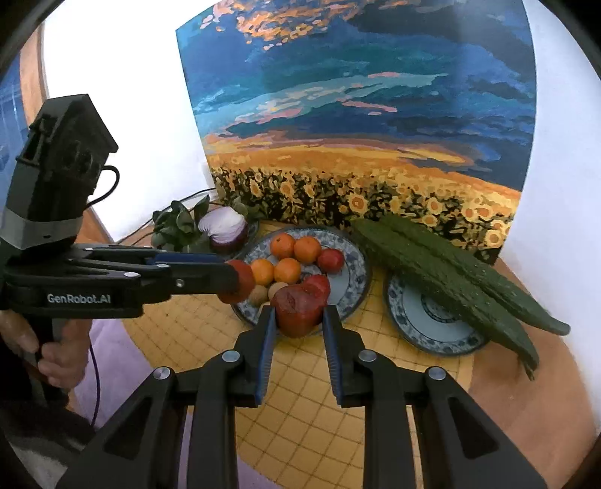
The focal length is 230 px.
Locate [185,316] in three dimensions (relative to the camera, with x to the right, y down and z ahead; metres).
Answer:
(-0.155, 0.085, 0.275)

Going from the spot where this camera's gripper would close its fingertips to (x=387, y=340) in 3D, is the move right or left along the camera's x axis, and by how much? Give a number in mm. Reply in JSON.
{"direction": "right", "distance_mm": 86}

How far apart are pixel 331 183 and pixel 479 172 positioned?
0.634 feet

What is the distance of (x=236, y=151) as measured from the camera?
335mm

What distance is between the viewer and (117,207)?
0.442 meters

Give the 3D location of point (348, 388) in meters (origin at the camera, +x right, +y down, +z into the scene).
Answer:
(0.016, 0.046, 0.067)

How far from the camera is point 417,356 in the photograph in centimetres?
19.0

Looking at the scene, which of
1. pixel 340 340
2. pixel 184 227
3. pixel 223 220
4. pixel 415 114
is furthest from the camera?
pixel 223 220

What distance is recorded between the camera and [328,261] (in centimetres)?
26.4

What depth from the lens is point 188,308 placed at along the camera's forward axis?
284mm

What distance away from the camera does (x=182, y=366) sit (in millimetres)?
219

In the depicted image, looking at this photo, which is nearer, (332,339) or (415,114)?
(332,339)

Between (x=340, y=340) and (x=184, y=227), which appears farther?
(x=184, y=227)

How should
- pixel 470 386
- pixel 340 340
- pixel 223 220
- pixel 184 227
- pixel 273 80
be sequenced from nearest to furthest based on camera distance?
pixel 340 340
pixel 470 386
pixel 273 80
pixel 184 227
pixel 223 220

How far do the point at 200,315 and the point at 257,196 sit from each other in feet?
0.699

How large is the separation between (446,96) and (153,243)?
423 millimetres

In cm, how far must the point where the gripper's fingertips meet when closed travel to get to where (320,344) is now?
11.0

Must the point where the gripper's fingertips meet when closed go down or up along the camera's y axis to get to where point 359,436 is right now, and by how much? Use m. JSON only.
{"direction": "down", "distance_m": 0.120}

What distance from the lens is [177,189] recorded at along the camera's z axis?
0.483m

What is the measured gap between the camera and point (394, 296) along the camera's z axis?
0.238 meters

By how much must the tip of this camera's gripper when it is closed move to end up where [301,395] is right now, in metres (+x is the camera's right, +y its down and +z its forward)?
(-0.001, 0.096, 0.056)

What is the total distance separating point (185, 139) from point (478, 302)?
57.7 cm

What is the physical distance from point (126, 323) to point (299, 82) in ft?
1.374

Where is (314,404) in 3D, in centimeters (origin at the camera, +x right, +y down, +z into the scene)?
(1.2, 13.7, 17.7)

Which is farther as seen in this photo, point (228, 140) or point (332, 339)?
point (228, 140)

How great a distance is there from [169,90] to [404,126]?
472 mm

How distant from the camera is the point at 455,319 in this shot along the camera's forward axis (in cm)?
20.1
